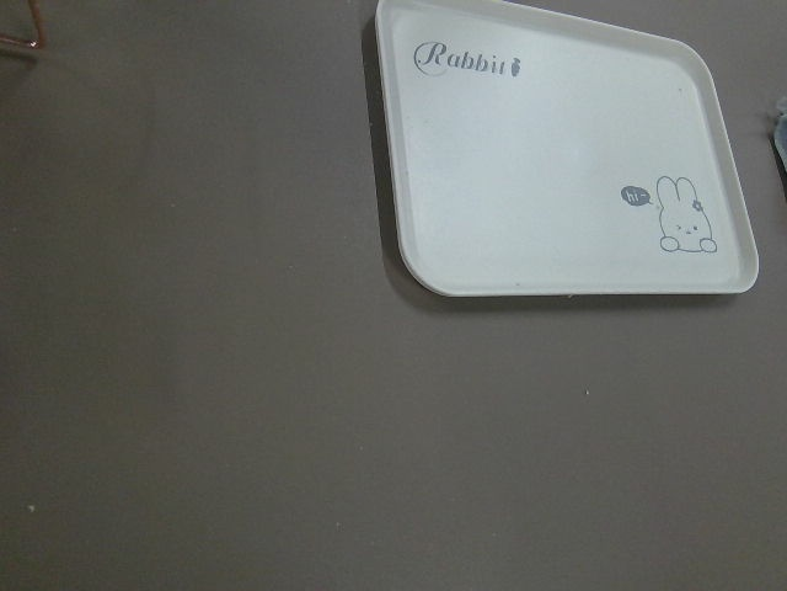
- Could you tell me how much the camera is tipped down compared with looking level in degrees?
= 64
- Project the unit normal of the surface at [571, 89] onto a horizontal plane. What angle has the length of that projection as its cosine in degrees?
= 90
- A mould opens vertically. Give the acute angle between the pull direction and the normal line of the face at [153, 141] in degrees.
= 0
